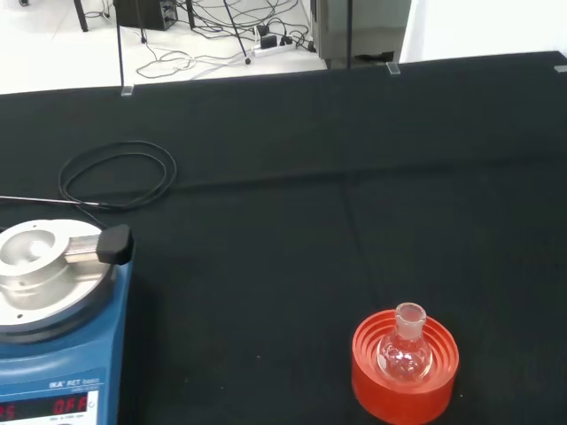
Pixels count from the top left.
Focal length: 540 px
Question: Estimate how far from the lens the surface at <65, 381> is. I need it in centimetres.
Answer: 47.9 centimetres

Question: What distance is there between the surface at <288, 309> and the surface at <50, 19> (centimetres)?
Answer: 332.8 centimetres

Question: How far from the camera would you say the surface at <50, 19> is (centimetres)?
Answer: 331.5 centimetres

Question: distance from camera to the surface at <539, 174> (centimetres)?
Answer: 76.6 centimetres

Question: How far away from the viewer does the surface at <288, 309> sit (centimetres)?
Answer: 59.9 centimetres

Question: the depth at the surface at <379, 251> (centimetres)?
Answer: 66.2 centimetres

